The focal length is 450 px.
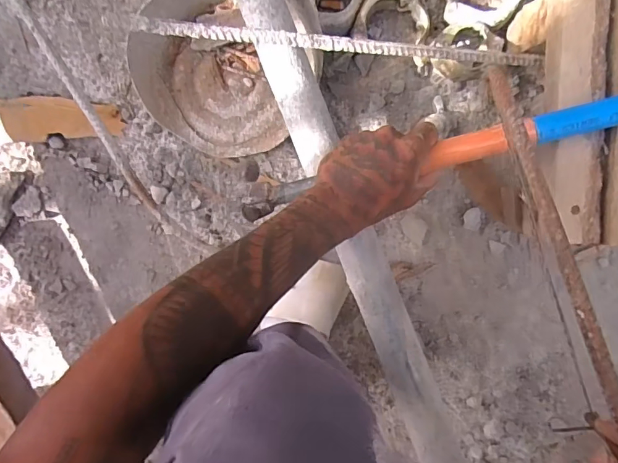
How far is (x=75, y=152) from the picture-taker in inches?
23.81

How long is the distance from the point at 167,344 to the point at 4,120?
512 millimetres

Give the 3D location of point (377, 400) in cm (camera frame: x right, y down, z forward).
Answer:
(9.4, 23.2, 63.3)

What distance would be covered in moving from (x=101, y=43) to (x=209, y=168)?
217mm

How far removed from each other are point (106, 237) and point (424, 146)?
44.9cm

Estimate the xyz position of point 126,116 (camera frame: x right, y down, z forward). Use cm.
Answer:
(-24.1, -15.3, 59.6)

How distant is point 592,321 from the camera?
272 millimetres

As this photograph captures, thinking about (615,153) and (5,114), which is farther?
(5,114)

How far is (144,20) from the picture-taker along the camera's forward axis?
357 mm

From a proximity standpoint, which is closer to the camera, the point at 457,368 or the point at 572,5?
the point at 572,5

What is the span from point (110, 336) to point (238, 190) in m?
0.235

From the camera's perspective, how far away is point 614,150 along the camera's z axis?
40.8 cm

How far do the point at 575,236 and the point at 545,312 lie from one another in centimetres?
21.9

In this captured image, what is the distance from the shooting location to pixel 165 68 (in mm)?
573

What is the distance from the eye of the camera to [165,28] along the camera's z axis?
0.366 metres

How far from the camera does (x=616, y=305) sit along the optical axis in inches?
23.89

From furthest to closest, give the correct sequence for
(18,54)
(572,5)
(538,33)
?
(18,54) > (538,33) > (572,5)

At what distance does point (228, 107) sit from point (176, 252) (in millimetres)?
209

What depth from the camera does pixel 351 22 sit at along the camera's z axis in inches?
20.82

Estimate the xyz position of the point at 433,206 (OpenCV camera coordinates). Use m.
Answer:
(0.162, -0.033, 0.593)

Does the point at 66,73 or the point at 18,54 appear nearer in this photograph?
the point at 66,73

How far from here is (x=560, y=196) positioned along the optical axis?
16.48 inches

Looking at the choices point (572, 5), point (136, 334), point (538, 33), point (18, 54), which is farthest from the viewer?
point (18, 54)
